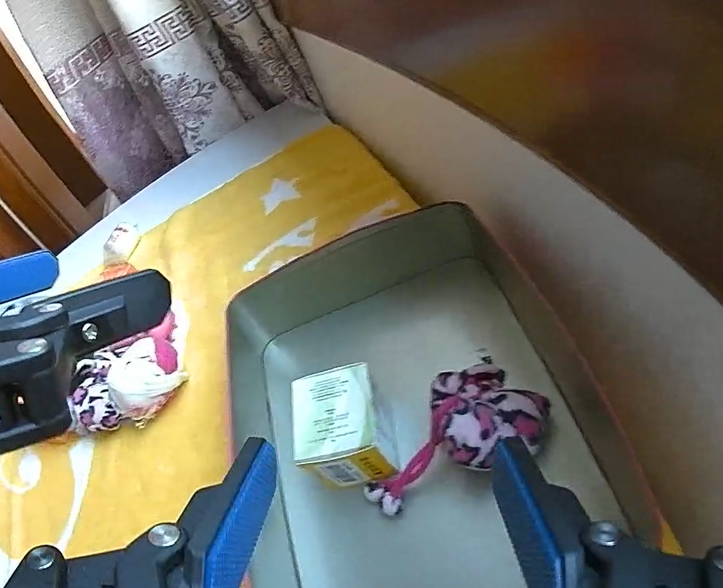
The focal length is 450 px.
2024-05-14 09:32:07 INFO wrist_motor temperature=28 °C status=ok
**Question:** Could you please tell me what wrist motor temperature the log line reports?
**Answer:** The log line reports a wrist motor temperature of 28 °C.

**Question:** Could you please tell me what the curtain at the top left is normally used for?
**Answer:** It is normally used to cover a window, keeping out light and giving privacy.

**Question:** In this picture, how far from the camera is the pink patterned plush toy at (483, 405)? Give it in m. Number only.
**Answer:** 0.200

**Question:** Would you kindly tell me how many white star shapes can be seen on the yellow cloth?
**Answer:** There is one white star shape on the yellow cloth.

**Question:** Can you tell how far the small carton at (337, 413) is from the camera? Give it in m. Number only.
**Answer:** 0.222

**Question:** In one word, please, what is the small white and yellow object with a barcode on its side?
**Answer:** Box

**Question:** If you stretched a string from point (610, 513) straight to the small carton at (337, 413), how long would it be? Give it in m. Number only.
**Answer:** 0.150

